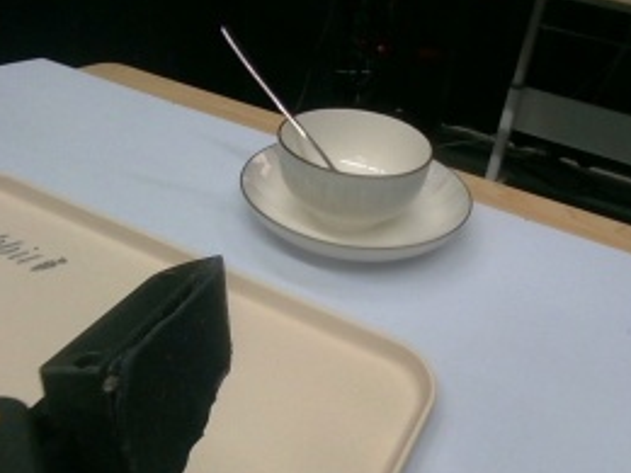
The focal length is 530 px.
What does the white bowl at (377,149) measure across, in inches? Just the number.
4.0
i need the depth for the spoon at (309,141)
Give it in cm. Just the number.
40.6
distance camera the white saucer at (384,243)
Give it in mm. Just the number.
386
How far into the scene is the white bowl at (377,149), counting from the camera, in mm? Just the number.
425
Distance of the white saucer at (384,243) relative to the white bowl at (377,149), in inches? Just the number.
3.4
